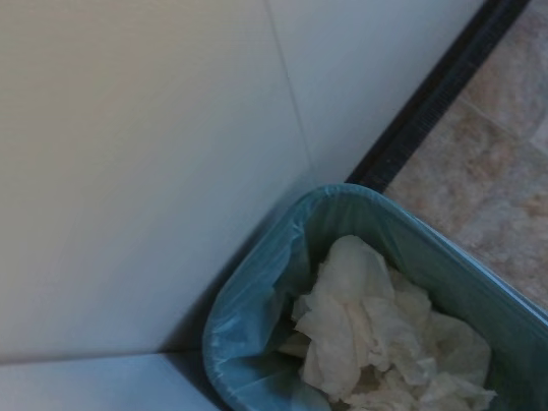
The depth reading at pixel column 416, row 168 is 39.9 in.
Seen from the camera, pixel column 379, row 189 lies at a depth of 39.5 in.
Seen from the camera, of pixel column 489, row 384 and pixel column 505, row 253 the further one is pixel column 505, row 253.
